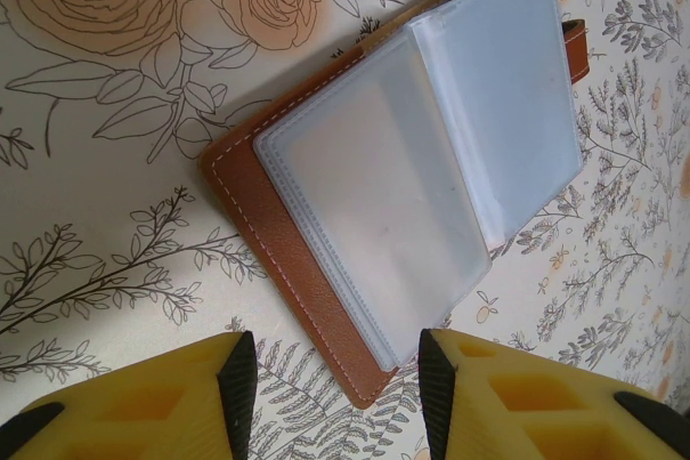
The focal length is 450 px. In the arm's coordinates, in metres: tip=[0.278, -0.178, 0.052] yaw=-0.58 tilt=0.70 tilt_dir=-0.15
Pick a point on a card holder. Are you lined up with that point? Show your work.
Card holder: at (260, 169)
Going straight down, the gripper lands at: (251, 290)
Gap right in the picture ≈ -0.001 m
Gap up in the picture ≈ 0.036 m
Picture right, in the arm's axes = (cos(yaw), sin(yaw)) = (cos(-0.58), sin(-0.58)) = (0.836, -0.548)
Picture up, in the arm's axes = (-sin(yaw), cos(yaw)) = (0.548, 0.836)
Move = gap right * picture right + gap up * picture up = -0.001 * (0.836, -0.548) + 0.036 * (0.548, 0.836) = (0.019, 0.031) m
New position = tip + move = (0.278, -0.178) + (0.019, 0.031) = (0.297, -0.147) m
Distance to move = sqrt(0.019^2 + 0.031^2) = 0.036 m
Lined up (within 0.02 m)? 0.036 >= 0.02, so no
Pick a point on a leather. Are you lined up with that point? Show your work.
Leather: at (232, 169)
Going straight down, the gripper lands at: (251, 290)
Gap right in the picture ≈ -0.007 m
Gap up in the picture ≈ 0.036 m
Picture right, in the arm's axes = (cos(yaw), sin(yaw)) = (cos(-0.58), sin(-0.58)) = (0.836, -0.548)
Picture up, in the arm's axes = (-sin(yaw), cos(yaw)) = (0.548, 0.836)
Move = gap right * picture right + gap up * picture up = -0.007 * (0.836, -0.548) + 0.036 * (0.548, 0.836) = (0.014, 0.034) m
New position = tip + move = (0.278, -0.178) + (0.014, 0.034) = (0.292, -0.144) m
Distance to move = sqrt(0.014^2 + 0.034^2) = 0.037 m
Lined up (within 0.02 m)? 0.037 >= 0.02, so no
